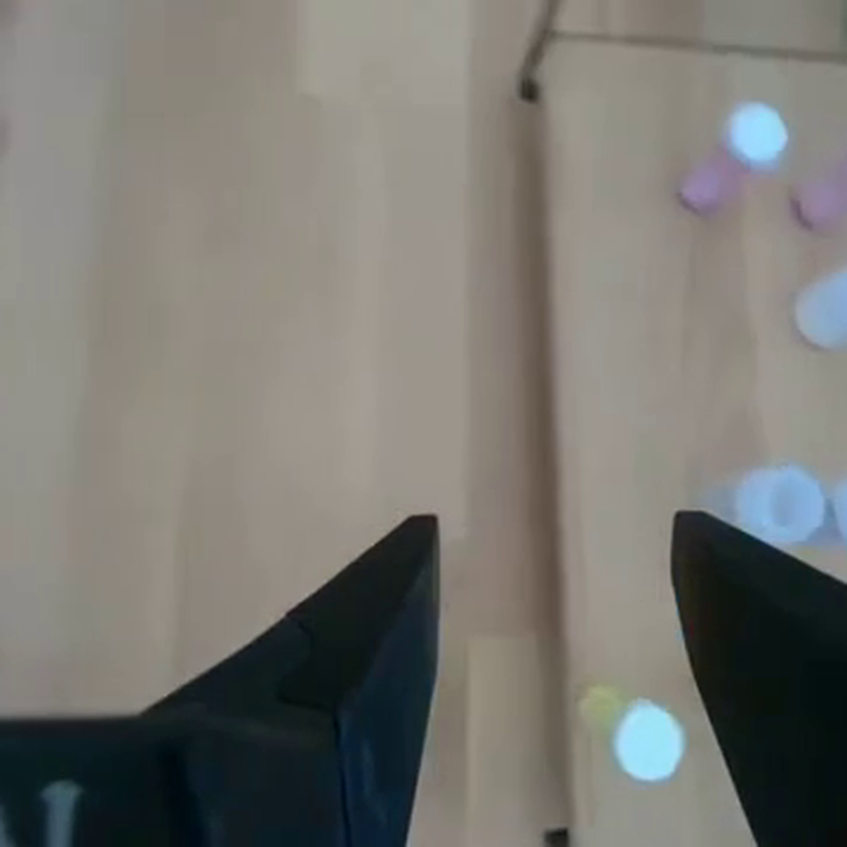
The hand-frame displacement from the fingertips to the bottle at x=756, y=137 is 11 cm right, 5 cm up and 25 cm forward.
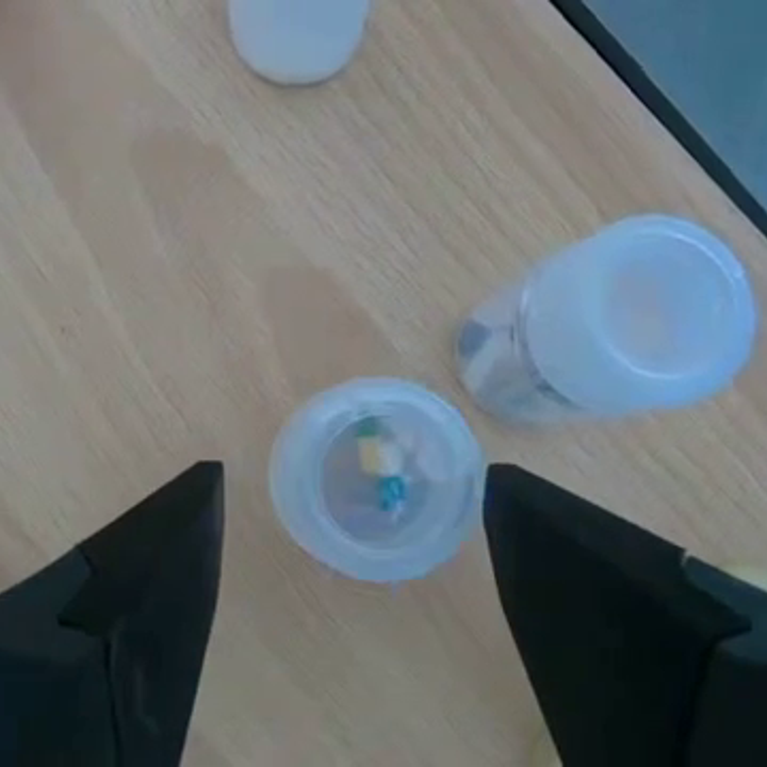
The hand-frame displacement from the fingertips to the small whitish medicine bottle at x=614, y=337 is 4 cm right, 2 cm up and 1 cm forward.
